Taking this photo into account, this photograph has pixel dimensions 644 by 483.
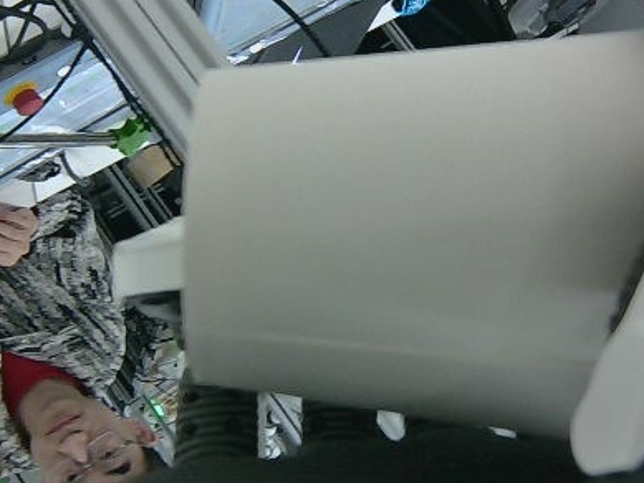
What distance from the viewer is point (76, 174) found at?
1.13 m

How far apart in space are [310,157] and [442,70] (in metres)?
0.02

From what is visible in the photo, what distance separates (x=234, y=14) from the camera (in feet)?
2.63

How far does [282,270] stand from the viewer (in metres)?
0.12

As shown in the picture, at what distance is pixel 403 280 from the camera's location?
4.35 inches

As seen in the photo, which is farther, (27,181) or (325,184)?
(27,181)

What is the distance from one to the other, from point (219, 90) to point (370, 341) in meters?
0.05

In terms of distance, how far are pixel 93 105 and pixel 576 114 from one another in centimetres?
89.1

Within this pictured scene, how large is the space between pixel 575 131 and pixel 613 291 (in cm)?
2.3

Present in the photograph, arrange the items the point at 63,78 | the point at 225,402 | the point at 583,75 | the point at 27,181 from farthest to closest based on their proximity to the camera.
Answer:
1. the point at 27,181
2. the point at 63,78
3. the point at 225,402
4. the point at 583,75

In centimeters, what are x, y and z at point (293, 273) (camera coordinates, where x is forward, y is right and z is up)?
(11.7, -0.4, -0.5)

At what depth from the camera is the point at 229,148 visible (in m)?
0.12

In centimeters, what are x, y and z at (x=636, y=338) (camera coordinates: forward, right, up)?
(7.8, 3.2, -1.0)

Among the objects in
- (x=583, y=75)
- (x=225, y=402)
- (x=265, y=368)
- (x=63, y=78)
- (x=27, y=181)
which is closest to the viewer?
(x=583, y=75)

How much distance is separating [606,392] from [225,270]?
0.205 ft

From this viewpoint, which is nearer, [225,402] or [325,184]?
[325,184]

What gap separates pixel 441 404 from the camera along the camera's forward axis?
4.85 inches

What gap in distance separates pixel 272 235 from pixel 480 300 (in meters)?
0.03

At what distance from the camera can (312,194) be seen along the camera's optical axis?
0.11m

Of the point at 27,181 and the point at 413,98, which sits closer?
the point at 413,98

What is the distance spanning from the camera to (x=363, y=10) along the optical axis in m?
1.05

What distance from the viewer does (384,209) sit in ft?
0.36

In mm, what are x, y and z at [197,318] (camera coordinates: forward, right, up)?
(129, -20, -13)
